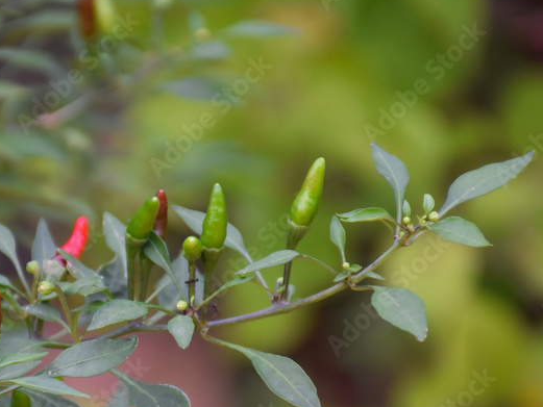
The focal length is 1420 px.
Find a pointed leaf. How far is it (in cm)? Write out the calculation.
Position in the image: (484, 180)
Endpoints: (439, 209), (533, 155)
Size in the image = √((533 - 439)² + (209 - 155)²) = 108 px
Real size ≈ 3.3 cm
Depth = focal length · real size / size in the image = 1420 · 3.3 / 108 = 43.4 cm
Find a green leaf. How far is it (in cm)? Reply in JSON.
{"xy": [282, 378], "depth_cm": 42.7}
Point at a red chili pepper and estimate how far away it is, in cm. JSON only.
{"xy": [87, 4], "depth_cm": 64.7}
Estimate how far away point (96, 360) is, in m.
0.426
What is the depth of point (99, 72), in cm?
70.0
